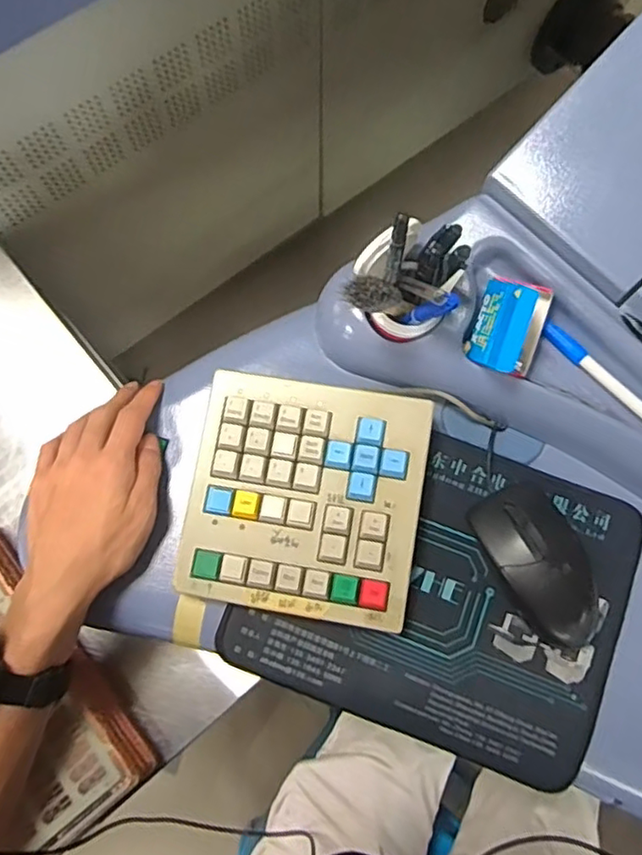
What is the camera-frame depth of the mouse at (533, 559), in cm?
41.7
